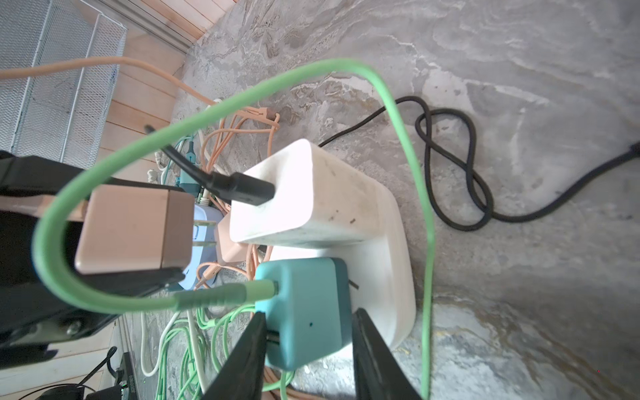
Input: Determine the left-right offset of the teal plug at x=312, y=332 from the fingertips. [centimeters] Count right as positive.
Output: +0.4
